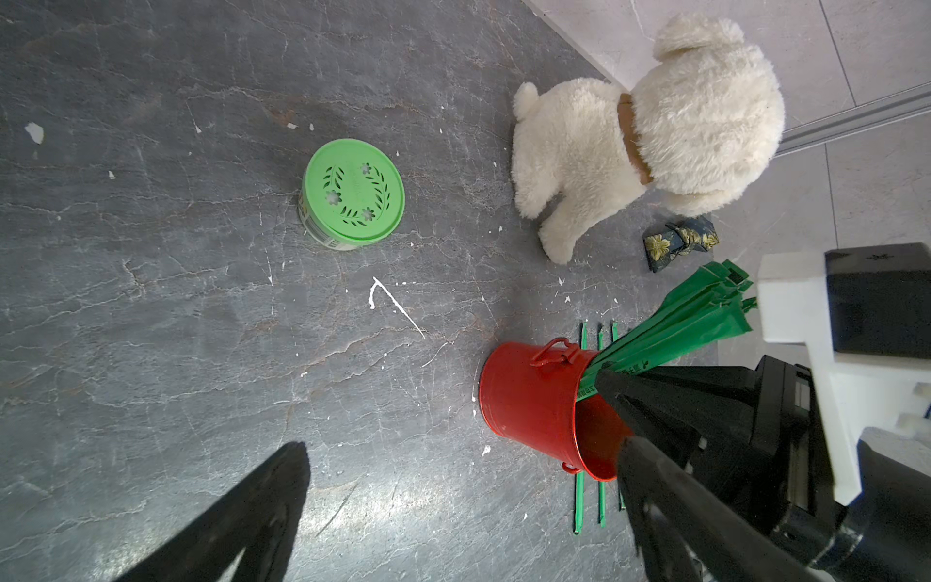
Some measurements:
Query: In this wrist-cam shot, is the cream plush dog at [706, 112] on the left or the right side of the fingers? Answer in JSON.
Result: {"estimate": "right"}
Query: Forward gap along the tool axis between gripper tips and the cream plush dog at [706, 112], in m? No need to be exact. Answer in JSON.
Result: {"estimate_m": 0.22}
